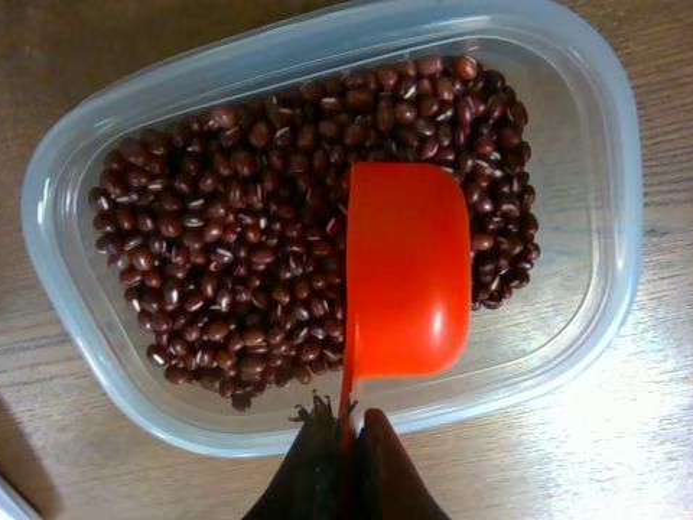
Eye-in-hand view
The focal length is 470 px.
Distance of pixel (197,413) from the lens? I need it in meters. Round it. Answer in JSON. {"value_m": 0.15}
What is the depth value of pixel (504,106)? I need it in meters. Round it. Answer in JSON. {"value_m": 0.15}
distance from camera to pixel (586,358)? I need it in meters. Round it. Answer in JSON. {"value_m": 0.13}
Say the depth of pixel (340,189). I need it in meters. Round it. Answer in JSON. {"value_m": 0.15}
Pixel (188,292) or pixel (243,74), farther from camera? Answer in JSON. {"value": "pixel (188,292)"}
Give an estimate of the distance between pixel (586,358) and pixel (197,413). I need it in meters. Round it. Answer in JSON. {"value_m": 0.12}
